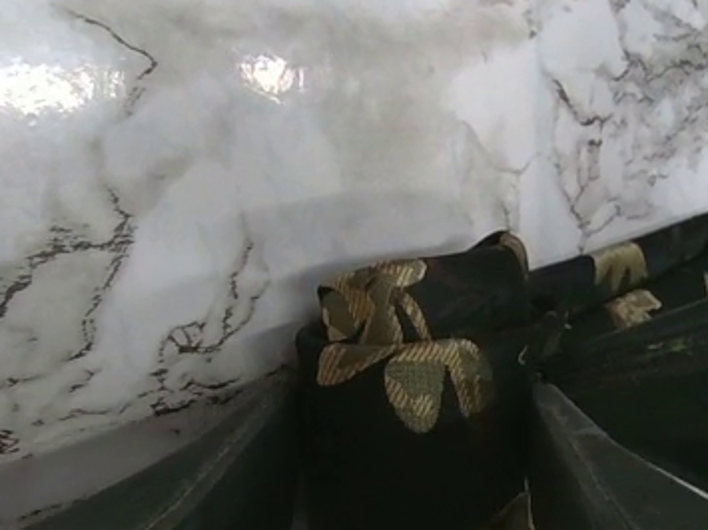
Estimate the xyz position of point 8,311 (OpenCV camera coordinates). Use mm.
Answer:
(-51, 7, 122)

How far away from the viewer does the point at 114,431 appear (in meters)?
0.133

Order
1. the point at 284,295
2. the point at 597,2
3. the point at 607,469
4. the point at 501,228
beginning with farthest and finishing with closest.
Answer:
the point at 597,2, the point at 501,228, the point at 284,295, the point at 607,469

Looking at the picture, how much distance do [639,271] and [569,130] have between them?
0.167 feet

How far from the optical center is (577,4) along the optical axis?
0.217 m

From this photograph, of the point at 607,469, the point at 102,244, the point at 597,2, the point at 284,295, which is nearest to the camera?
the point at 607,469

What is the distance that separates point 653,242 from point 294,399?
151 mm

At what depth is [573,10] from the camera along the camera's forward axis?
0.216m

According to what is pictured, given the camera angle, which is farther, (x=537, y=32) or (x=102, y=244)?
(x=537, y=32)

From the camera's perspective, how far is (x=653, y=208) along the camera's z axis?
0.823ft

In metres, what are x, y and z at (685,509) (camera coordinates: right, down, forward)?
(0.036, 0.027, 0.080)

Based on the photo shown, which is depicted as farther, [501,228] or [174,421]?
[501,228]

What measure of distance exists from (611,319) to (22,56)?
0.525 ft

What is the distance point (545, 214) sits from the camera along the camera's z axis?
0.693ft

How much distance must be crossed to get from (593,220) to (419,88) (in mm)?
80

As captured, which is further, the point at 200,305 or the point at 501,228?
the point at 501,228

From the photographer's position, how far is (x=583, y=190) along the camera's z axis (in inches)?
8.77

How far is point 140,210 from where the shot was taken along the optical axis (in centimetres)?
13.5

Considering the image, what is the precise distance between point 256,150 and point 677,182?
0.566ft

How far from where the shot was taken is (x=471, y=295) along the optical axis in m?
0.138

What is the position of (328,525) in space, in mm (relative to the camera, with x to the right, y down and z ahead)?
(-4, 47, 139)

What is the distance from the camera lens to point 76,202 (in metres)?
0.128

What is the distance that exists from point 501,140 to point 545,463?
0.103 m
